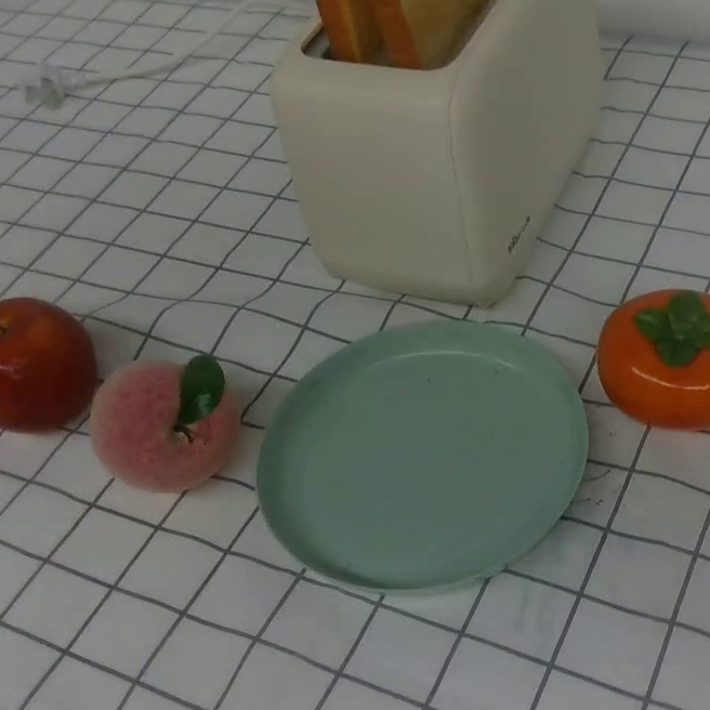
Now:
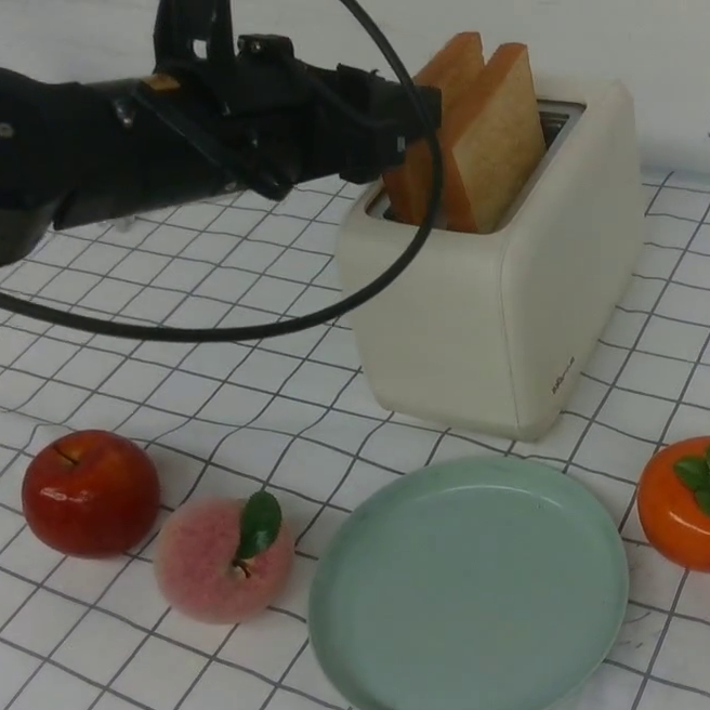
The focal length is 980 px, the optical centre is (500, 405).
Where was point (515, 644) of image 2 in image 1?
[472, 504]
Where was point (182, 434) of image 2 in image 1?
[120, 308]
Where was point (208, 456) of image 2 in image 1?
[147, 329]
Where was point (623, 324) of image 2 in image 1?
[582, 189]
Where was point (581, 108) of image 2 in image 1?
out of view
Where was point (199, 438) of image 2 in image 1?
[138, 312]
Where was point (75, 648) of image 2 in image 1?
[12, 523]
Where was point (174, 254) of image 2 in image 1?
[107, 130]
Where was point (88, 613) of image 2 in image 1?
[25, 487]
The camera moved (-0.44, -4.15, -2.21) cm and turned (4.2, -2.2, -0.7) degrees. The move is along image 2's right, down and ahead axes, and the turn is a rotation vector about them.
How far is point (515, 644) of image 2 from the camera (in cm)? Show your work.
Match in image 1: (472, 504)
Lens distortion: small
Corrected for the turn = (472, 504) rotated by (-4.2, 2.2, 0.7) degrees = (508, 577)
Disparity in y = 577 - 644 = -67 px
Pixels from centre = 577 - 405 = 172 px
Depth = (focal length × move down - pixels from centre × move ahead) / disparity = (980 × (-4.15) - 172 × (-2.21)) / (-67) = (-4067 - (-380.12)) / (-67) = -3686.88 / (-67) = 55.0 cm
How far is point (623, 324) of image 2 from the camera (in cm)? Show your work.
Match in image 1: (582, 189)
Lens distortion: small
Corrected for the turn = (582, 189) rotated by (-4.2, 2.2, 0.7) degrees = (621, 264)
Disparity in y = 264 - 324 = -60 px
Pixels from centre = 264 - 405 = -141 px
Depth = (focal length × move down - pixels from centre × move ahead) / disparity = (980 × (-4.15) - (-141) × (-2.21)) / (-60) = (-4067 - 311.61) / (-60) = -4378.61 / (-60) = 73.0 cm
